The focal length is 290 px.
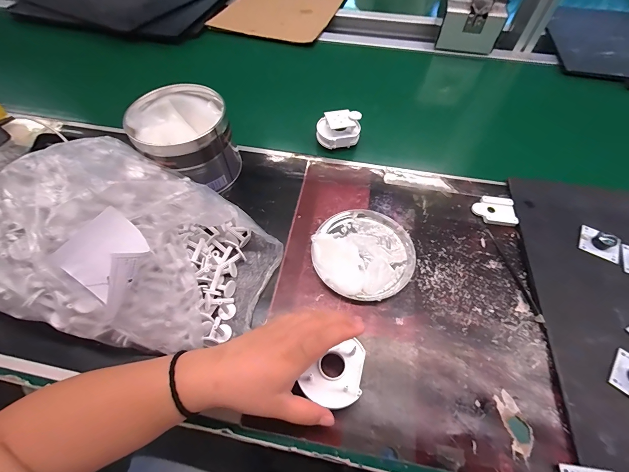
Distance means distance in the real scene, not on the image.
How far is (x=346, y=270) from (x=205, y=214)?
0.179 meters

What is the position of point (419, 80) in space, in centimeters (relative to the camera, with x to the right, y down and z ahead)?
(27.2, -40.2, 76.1)

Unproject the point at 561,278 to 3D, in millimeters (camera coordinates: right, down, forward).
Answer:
(300, 51, 357)

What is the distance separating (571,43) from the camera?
2.241 ft

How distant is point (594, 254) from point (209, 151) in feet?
1.679

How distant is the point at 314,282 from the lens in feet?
1.199

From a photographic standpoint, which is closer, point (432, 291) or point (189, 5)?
point (432, 291)

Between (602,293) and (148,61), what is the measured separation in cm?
133.8

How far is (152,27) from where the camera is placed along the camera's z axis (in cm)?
72.8

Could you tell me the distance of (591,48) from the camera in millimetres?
660

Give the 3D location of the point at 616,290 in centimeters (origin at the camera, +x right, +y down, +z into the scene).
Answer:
(35.8, 6.5, 34.9)

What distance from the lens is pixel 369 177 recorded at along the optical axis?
459 millimetres

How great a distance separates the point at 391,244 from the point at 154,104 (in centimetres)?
38.3

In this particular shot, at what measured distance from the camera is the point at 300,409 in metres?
0.257

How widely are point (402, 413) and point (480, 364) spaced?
0.101 m

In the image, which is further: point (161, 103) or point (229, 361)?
point (161, 103)

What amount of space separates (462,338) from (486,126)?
0.732 meters

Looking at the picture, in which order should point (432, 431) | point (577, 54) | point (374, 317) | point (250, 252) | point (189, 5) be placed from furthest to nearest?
point (189, 5)
point (577, 54)
point (250, 252)
point (374, 317)
point (432, 431)

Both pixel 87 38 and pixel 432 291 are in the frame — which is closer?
pixel 432 291

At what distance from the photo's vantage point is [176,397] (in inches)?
9.53

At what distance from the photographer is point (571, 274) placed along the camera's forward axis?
35.9cm

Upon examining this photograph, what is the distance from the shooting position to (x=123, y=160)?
1.148 feet

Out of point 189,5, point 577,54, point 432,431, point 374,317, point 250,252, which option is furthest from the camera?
point 189,5
